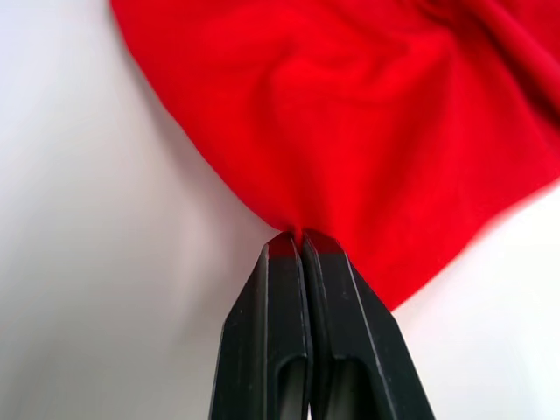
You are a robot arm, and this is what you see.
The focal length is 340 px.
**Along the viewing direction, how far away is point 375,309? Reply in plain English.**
The camera is 6.4 centimetres from point 375,309.

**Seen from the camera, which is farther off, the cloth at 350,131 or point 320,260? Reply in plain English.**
The cloth at 350,131, by depth.

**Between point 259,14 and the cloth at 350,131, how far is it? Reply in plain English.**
It's about 6.5 centimetres.

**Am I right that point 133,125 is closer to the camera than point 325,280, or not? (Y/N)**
N

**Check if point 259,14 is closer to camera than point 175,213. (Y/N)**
N

